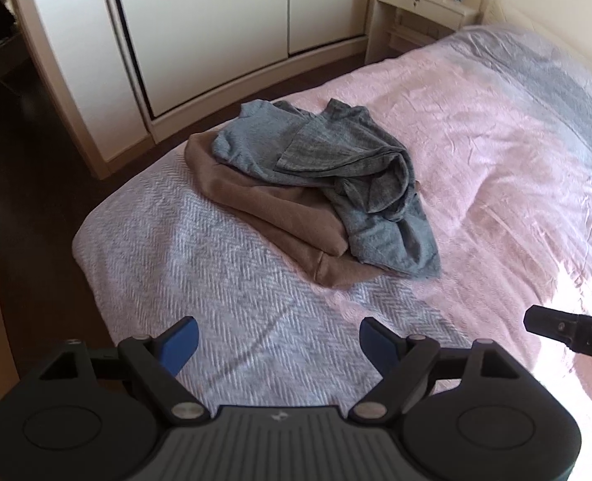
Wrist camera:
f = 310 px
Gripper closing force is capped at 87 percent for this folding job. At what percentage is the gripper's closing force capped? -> 87 percent
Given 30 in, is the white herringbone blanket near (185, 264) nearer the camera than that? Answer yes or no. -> yes
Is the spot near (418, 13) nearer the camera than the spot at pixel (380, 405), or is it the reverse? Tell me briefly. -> The spot at pixel (380, 405) is nearer.
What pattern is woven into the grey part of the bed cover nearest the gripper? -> A zigzag herringbone pattern
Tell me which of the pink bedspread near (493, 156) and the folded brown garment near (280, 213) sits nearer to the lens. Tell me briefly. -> The folded brown garment is nearer.
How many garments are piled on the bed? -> There are two garments piled on the bed.
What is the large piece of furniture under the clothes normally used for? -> It is a bed, normally used for sleeping or resting.
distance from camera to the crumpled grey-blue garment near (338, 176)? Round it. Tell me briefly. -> It's 17 in away.
